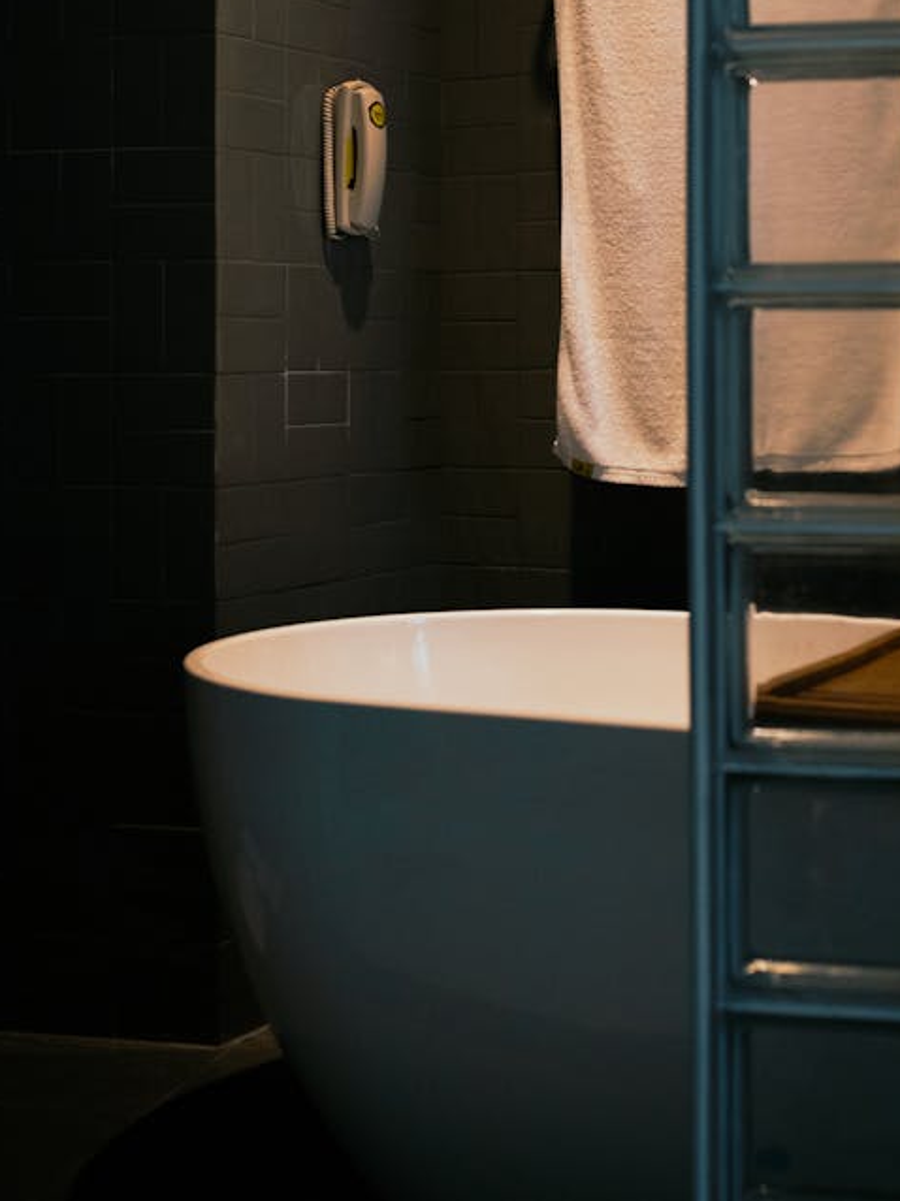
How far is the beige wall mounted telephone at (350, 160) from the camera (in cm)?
374.8
